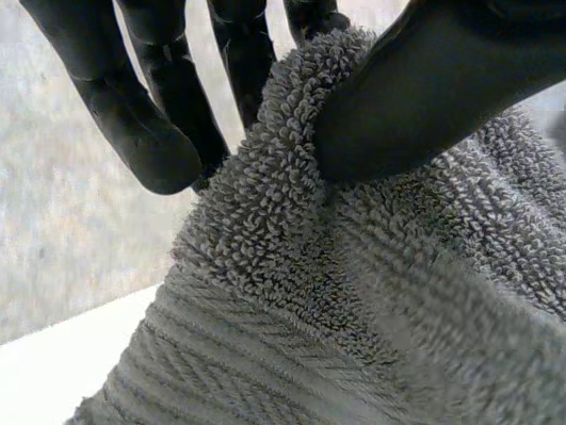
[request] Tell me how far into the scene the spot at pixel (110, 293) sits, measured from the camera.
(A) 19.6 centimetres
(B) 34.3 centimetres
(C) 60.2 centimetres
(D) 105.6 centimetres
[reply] C
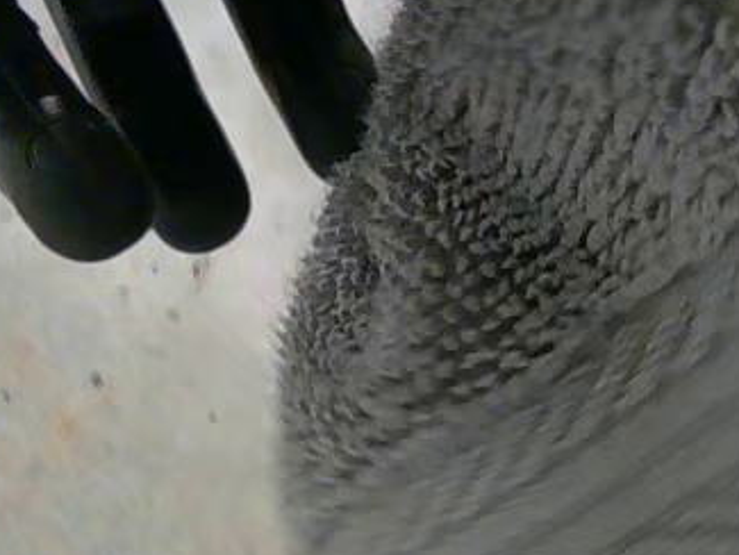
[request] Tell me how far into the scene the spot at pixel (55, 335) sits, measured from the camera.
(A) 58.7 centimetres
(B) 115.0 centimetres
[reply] A
